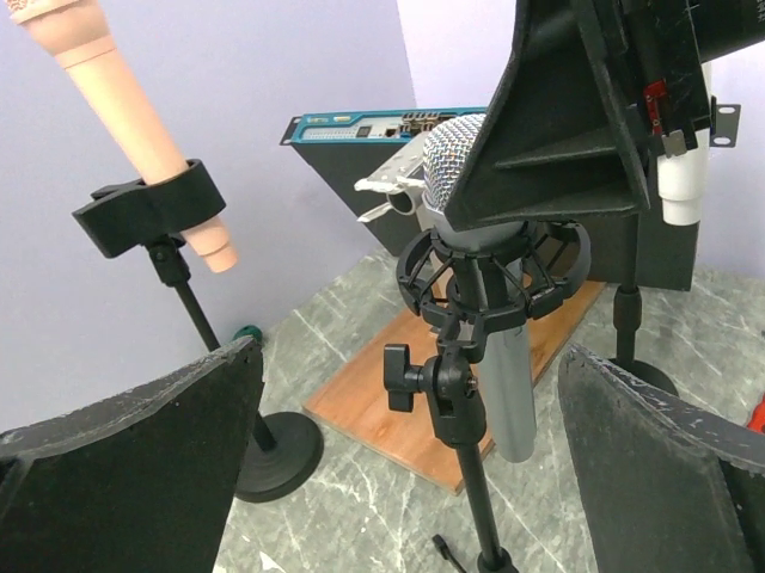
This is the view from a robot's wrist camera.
**If you guide a person facing the camera toward the microphone located at [65, 24] by clock directions, with 12 straight ahead, is it closer to 9 o'clock or 3 o'clock? Return JSON.**
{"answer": "3 o'clock"}

**For someone standing behind the camera and looking the same way, is the stand located at [135, 215] to their left or right? Return JSON.**
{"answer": "left"}

